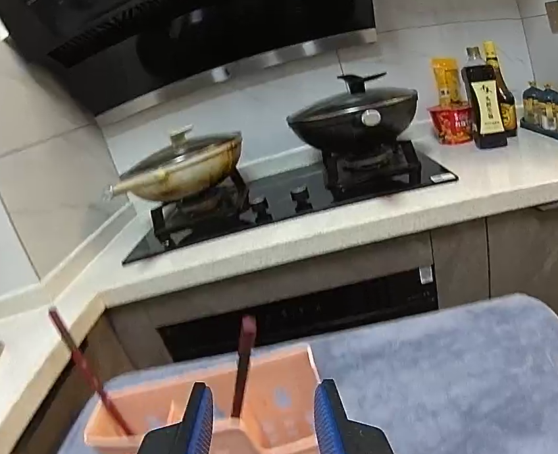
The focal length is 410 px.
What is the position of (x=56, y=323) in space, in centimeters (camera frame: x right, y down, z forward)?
(-19.4, 7.8, 30.9)

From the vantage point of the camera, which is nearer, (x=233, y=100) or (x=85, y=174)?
(x=85, y=174)

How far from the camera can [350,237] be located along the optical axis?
73.3cm

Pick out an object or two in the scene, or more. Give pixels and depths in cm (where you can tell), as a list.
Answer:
- grey-blue mat (491, 412): 33.1 cm
- pink utensil holder (260, 445)

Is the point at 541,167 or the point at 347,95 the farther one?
the point at 347,95

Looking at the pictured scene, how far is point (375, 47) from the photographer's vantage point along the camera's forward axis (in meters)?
1.158

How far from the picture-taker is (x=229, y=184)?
3.553 feet

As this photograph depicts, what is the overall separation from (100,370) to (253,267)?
1.234ft

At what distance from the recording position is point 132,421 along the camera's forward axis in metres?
0.311

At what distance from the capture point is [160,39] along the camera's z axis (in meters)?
1.030

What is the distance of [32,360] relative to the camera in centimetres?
58.7

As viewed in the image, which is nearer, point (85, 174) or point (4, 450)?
point (4, 450)

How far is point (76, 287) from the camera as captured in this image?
862 millimetres

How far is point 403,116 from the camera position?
0.870 meters

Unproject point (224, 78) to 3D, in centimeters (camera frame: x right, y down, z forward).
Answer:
(-15.8, -44.9, 115.8)

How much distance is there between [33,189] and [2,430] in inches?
23.89

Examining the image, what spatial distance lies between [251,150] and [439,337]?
3.113 ft

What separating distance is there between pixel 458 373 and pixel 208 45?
1031 mm
